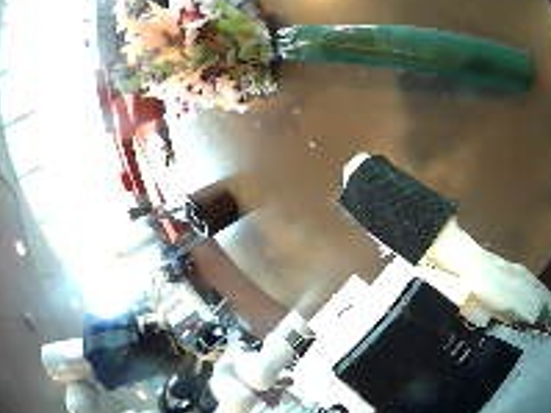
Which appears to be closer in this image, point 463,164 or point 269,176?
point 463,164

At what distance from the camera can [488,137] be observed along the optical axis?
0.13 meters

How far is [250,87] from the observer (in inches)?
10.22

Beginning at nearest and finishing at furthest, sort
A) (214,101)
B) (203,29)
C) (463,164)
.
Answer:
(463,164) < (203,29) < (214,101)

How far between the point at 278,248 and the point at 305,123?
29.7 centimetres

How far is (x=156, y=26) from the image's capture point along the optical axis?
19.3cm

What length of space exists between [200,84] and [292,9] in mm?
155

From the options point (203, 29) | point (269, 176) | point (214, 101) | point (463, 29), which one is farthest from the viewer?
point (269, 176)

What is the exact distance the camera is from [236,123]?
36.9cm

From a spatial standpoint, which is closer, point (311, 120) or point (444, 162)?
point (444, 162)

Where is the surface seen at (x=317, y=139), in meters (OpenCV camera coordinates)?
(0.056, -0.090, 0.272)

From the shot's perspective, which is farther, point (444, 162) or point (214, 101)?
point (214, 101)

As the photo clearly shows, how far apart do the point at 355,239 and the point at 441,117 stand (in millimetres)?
213

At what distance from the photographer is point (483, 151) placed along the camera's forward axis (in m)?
0.14

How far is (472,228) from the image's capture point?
0.18 m

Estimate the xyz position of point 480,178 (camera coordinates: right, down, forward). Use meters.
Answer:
(0.210, -0.021, 0.154)

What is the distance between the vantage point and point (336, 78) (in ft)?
0.69

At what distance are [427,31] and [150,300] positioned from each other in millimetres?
481

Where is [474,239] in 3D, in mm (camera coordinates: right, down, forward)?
(234, 50, 184)

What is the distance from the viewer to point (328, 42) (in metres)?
0.14

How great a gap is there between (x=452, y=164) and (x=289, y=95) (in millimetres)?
224

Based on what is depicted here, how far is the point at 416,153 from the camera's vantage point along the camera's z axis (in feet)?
0.63

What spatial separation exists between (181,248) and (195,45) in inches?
15.47
